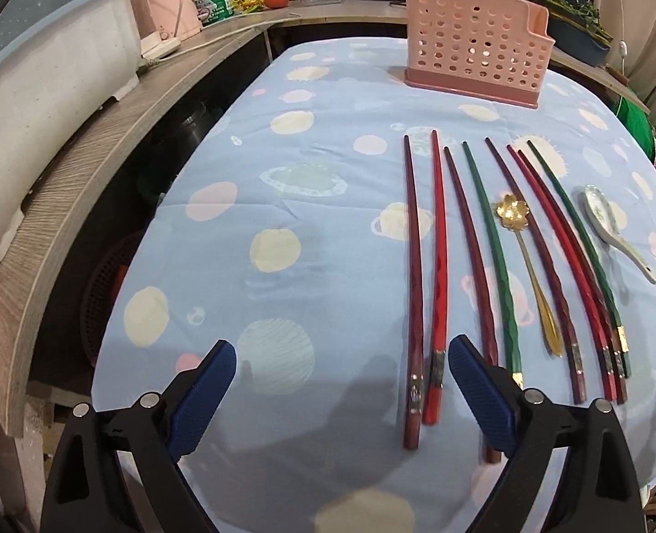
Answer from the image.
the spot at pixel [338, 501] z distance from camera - 10.7 centimeters
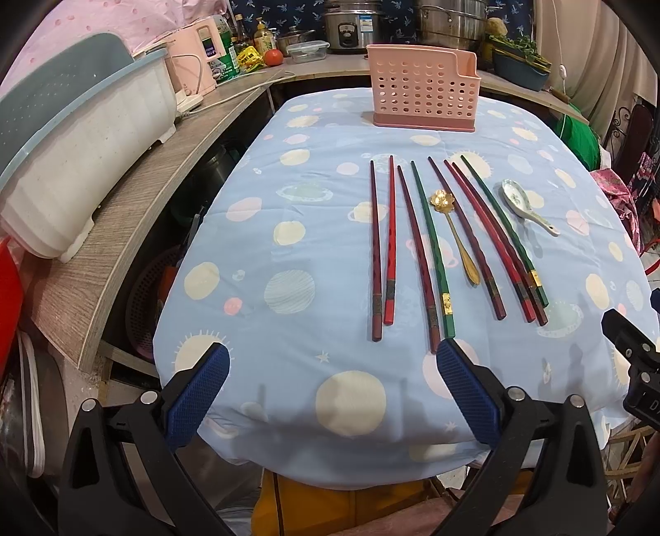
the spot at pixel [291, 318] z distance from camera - 21.4 centimeters
